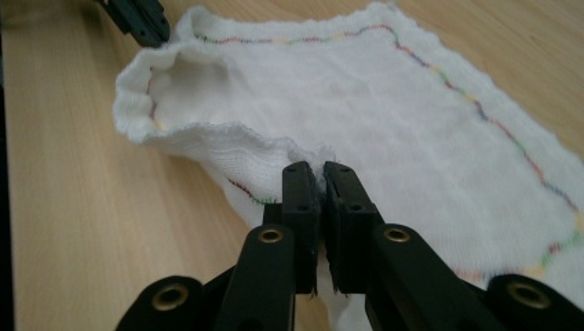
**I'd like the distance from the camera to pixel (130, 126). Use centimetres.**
The depth is 17.0 centimetres.

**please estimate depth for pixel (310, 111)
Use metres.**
Roughly 0.217 metres.

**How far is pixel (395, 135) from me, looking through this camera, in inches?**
The depth is 8.1 inches.

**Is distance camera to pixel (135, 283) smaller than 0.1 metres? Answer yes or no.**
No.

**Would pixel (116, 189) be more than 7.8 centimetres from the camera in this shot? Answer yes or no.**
Yes.

